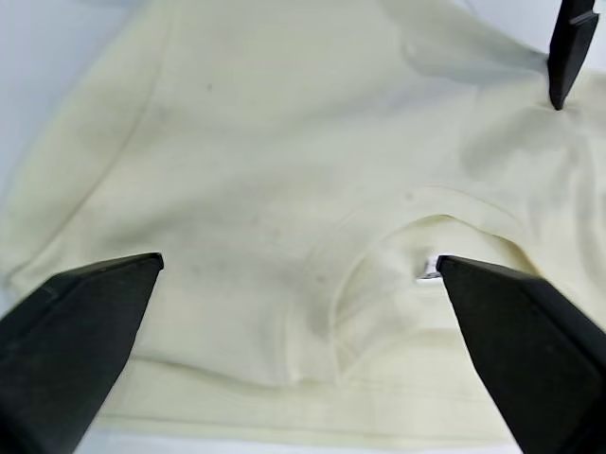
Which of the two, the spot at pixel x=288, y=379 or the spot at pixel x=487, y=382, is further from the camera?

My answer is the spot at pixel x=288, y=379.

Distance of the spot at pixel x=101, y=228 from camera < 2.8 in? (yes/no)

no

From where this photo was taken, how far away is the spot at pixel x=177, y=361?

About 4.8 in.

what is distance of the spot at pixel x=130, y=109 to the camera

5.3 in.

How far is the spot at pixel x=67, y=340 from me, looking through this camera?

Looks like 2.4 in.

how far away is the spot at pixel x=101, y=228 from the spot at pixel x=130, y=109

2.3 in

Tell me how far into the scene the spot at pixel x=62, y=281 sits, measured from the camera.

Maybe 2.5 in.

